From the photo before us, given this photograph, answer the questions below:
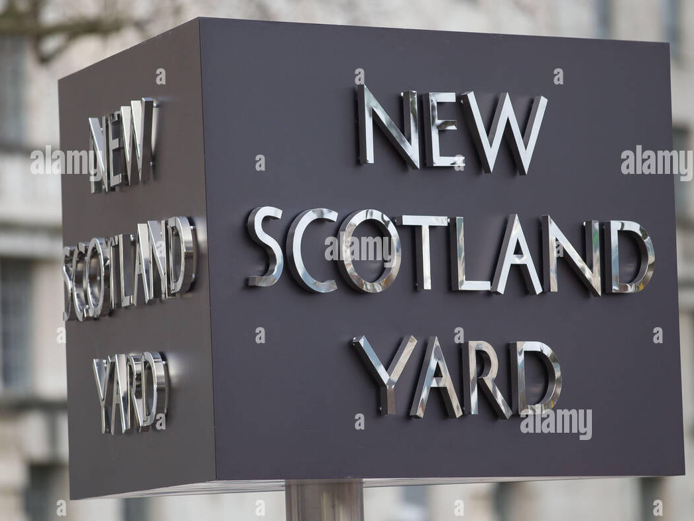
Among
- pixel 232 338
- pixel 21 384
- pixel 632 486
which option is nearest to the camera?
pixel 232 338

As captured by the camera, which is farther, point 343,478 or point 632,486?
point 632,486

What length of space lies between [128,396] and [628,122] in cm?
266

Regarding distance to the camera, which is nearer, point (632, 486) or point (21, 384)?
point (21, 384)

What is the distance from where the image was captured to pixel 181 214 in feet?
24.9

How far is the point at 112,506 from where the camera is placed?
102 feet

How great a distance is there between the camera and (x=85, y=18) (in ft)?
79.7

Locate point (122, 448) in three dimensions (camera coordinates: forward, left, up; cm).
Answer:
(809, 103, -86)

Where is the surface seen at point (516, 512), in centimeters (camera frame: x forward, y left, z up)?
(3598, -347, -517)

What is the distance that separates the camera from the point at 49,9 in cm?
3097

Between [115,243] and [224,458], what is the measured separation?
141 centimetres

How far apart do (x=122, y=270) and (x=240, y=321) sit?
3.12 feet

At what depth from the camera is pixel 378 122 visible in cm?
776

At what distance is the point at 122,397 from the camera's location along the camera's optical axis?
314 inches

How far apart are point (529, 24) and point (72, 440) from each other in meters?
28.4

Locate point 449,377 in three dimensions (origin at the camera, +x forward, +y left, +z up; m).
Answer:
(7.77, -0.45, -0.52)

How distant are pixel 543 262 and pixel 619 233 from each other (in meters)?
0.41

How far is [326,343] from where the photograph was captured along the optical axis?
7.56m

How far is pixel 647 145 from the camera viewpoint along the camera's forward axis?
8270 mm

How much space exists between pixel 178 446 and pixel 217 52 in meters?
1.69

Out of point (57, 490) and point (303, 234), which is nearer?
point (303, 234)

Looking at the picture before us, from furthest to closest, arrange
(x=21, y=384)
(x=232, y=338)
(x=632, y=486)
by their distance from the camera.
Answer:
1. (x=632, y=486)
2. (x=21, y=384)
3. (x=232, y=338)

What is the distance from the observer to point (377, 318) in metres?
7.70
